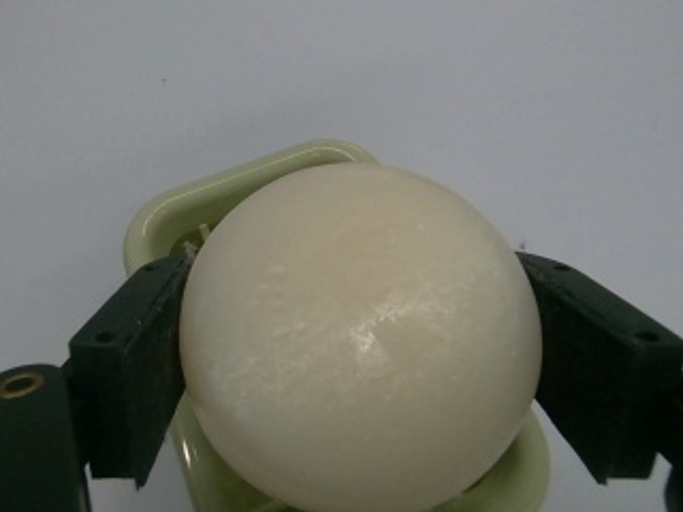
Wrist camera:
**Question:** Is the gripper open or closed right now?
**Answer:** Closed on a round object

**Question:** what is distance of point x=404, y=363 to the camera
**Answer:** 7.1 centimetres

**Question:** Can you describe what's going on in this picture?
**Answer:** A smooth, cream-white round object fills much of the view, with a dark gripper jaw on each side of it. Beneath it is a glossy pale green dish or tray. The background is a plain, light grey-white surface.

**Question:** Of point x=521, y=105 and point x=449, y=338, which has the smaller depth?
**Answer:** point x=449, y=338

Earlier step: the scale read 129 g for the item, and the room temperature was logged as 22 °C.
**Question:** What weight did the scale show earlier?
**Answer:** The scale showed 129 g.

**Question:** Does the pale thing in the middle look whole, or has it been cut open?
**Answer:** It looks whole from this view, with no cut face showing.

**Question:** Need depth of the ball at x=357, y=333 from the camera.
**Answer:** 7.1 centimetres

